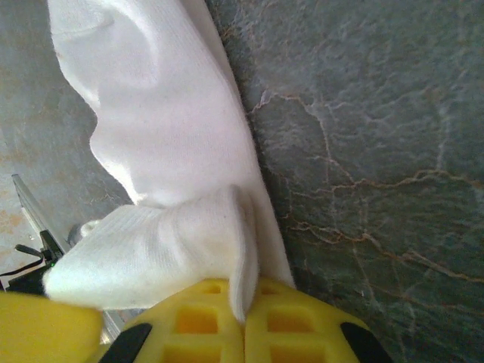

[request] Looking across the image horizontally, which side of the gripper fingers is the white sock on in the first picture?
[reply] left
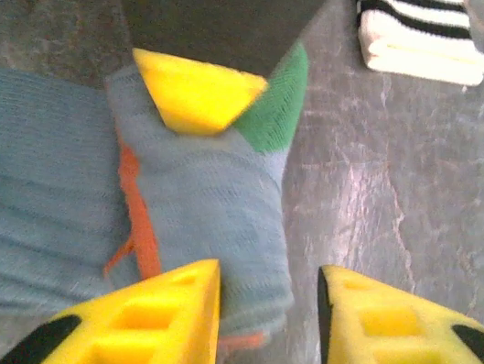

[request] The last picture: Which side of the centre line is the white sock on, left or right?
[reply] right
